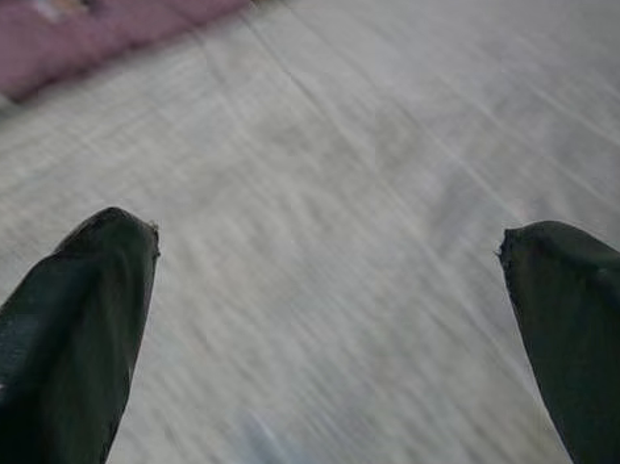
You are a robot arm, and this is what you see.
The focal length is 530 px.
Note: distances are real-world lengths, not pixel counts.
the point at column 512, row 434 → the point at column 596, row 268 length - 28 centimetres.
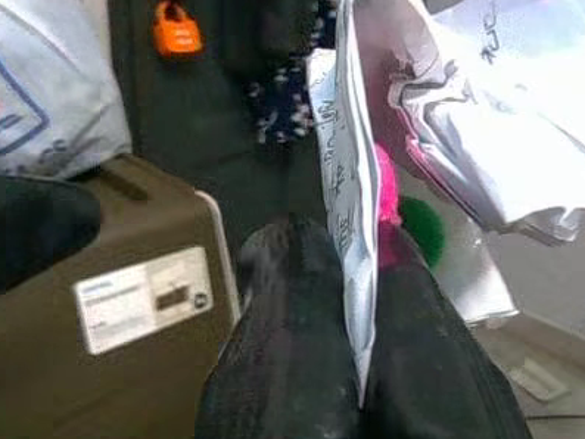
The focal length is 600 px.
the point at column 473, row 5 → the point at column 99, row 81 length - 43 centimetres.
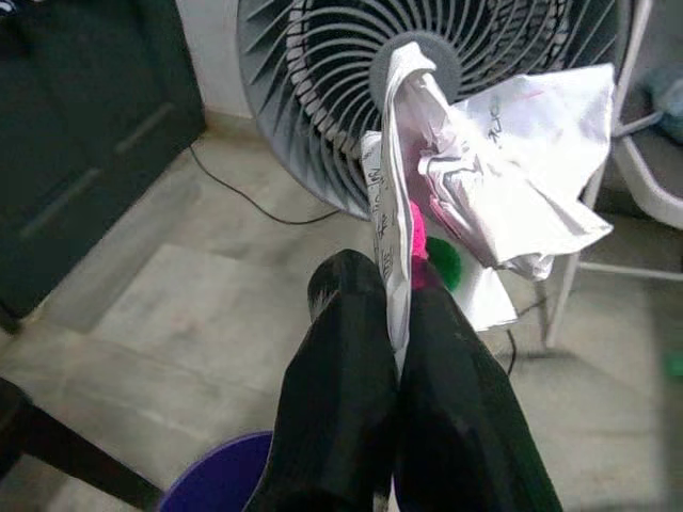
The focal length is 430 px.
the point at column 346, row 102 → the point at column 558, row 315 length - 70 centimetres.
